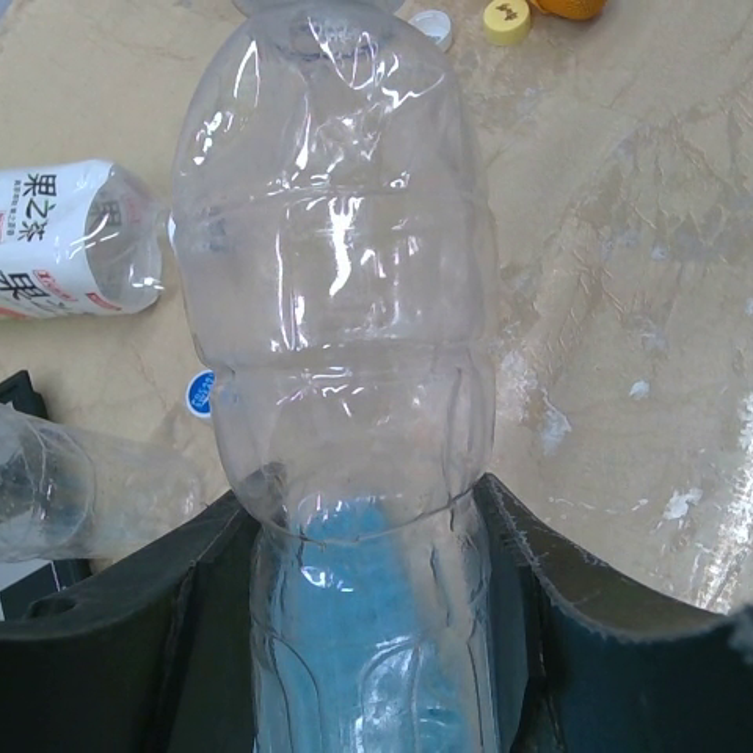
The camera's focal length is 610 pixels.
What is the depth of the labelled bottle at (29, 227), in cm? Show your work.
Actual size ≈ 8.7 cm
Endpoints: (26, 168), (34, 317)
Apparent size = √((34 - 26)² + (317 - 168)²) = 149 px
Depth = focal length · actual size / apparent size = 610 · 8.7 / 149 = 35.6 cm
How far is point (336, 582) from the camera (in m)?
0.091
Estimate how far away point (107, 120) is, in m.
0.454
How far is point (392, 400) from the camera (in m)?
0.089
